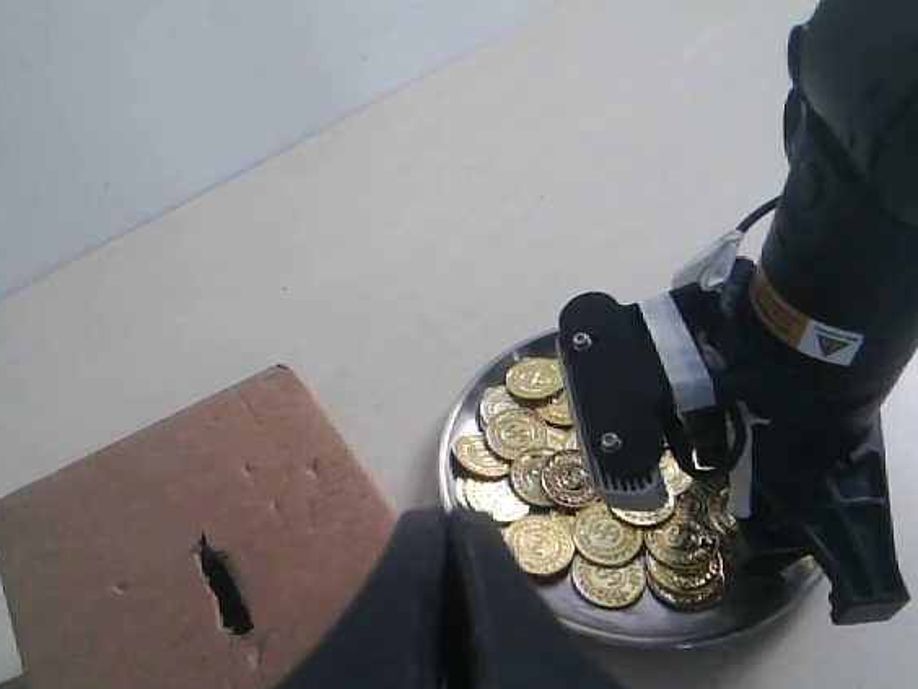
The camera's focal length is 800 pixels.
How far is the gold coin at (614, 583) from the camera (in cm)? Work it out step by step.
Actual size ≈ 3.2 cm
Edges: (574, 580), (644, 586)
Apparent size = √((644 − 574)² + (586 − 580)²) = 70 px
Distance = focal length × actual size / apparent size = 800 × 3.2 / 70 = 36.6 cm
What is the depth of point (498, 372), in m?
0.476
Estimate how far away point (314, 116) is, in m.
0.712
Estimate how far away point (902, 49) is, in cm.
20.3
